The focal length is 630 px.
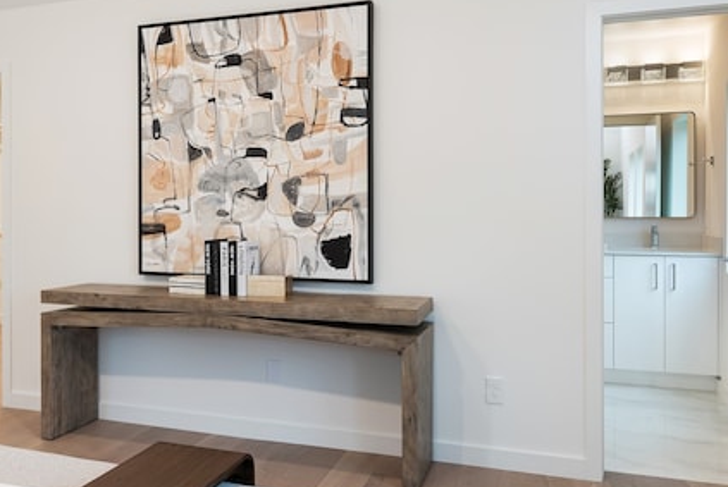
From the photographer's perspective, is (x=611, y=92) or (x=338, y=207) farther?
(x=611, y=92)

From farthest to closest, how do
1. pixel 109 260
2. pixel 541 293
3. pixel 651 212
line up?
pixel 651 212, pixel 109 260, pixel 541 293

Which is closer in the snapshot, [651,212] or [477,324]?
[477,324]

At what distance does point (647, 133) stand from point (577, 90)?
7.12 feet

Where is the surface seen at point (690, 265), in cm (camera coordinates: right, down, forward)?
(199, 13, 390)

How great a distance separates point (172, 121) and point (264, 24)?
0.67 metres

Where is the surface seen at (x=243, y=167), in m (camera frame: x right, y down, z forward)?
(-0.58, -0.37, 3.00)

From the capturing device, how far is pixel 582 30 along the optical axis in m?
2.60

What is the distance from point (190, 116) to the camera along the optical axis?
3078 millimetres

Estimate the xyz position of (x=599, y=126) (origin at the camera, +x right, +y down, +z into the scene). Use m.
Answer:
(0.96, -0.48, 2.59)

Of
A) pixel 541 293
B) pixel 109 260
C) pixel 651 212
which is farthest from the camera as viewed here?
pixel 651 212

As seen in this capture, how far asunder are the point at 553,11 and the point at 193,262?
2.02m

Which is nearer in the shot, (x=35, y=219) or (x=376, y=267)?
(x=376, y=267)

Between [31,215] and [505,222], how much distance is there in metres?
2.57

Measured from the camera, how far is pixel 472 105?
272 centimetres

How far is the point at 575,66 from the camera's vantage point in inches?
103

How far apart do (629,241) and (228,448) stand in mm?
3179

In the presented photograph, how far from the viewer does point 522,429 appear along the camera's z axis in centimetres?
271

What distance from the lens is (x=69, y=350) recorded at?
3129mm

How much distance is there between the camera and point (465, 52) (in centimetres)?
273

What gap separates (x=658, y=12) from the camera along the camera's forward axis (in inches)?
99.6

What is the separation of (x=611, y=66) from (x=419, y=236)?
264 cm

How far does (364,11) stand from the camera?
9.16 feet
